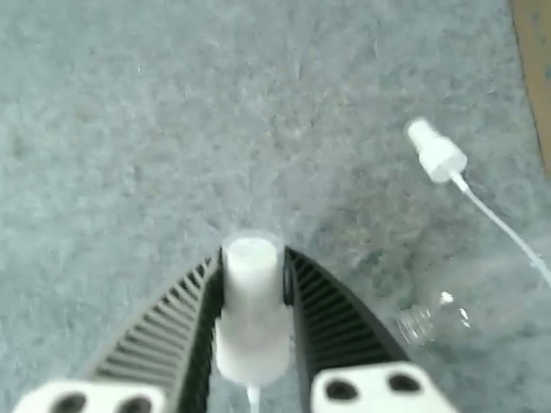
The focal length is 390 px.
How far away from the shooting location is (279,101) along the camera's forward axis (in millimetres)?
260

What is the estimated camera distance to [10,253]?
10.16 inches

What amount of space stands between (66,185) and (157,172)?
2.52 inches

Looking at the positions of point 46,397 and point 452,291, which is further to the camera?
point 452,291

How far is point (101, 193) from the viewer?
260 millimetres

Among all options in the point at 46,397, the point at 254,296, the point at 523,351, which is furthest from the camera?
the point at 523,351

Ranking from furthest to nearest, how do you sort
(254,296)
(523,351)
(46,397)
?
(523,351) > (254,296) > (46,397)

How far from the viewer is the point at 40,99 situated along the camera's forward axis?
28.8cm

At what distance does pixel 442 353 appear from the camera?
0.207m

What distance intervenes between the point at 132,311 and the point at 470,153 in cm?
22.5

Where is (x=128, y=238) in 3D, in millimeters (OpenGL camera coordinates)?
(-94, -18, -249)

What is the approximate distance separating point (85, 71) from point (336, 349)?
28.7 cm

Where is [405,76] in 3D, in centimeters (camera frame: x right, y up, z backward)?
(8.4, 8.7, -25.3)

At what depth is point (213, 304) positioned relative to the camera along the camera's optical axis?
4.53 inches

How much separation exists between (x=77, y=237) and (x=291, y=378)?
0.162 metres

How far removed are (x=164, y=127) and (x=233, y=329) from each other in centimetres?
17.8

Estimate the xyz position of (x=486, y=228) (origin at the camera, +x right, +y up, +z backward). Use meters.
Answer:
(0.121, -0.010, -0.222)

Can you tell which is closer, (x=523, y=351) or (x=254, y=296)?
(x=254, y=296)

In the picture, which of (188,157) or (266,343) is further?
(188,157)

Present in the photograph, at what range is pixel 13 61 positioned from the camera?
305 millimetres

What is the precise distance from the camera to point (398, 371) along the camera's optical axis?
77 millimetres

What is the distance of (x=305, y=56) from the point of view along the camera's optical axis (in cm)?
26.7

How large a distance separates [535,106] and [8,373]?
36.0cm
